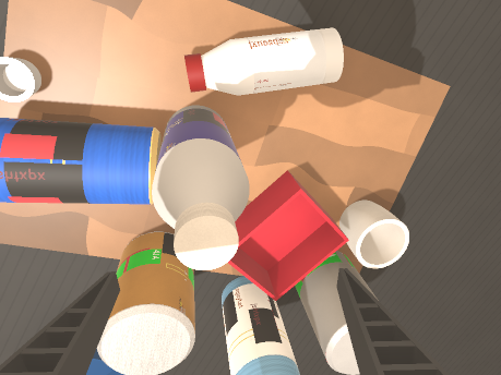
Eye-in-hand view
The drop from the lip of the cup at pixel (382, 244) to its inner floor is 4.9 centimetres.
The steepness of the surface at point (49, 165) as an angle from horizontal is 17°.
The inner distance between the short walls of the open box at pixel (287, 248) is 9.4 centimetres.
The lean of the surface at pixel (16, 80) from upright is 90°.
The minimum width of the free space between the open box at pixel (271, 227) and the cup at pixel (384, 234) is 0.7 centimetres.
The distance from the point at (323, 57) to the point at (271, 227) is 18.9 centimetres.
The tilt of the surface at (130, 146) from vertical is 43°.
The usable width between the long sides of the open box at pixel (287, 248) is 7.7 centimetres.
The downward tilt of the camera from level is 63°.
